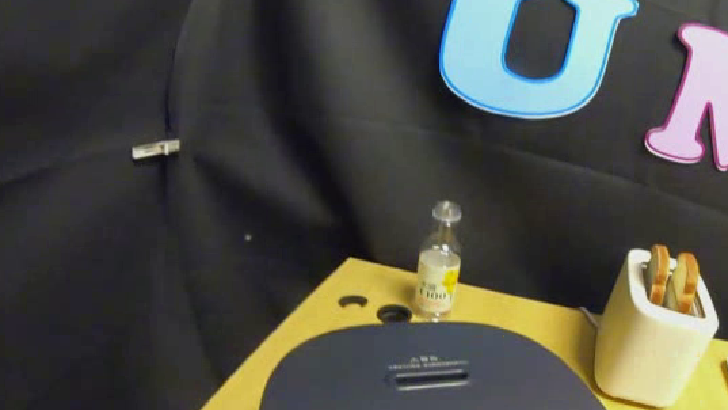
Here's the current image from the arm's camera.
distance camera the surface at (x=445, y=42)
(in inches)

27.6 in

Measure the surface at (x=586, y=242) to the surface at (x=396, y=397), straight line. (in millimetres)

586 mm

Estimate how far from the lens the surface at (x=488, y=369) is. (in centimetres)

24.8 cm

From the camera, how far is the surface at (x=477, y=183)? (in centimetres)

72.6 cm

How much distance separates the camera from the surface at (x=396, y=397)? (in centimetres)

23.1 cm

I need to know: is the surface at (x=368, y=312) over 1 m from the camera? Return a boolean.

false

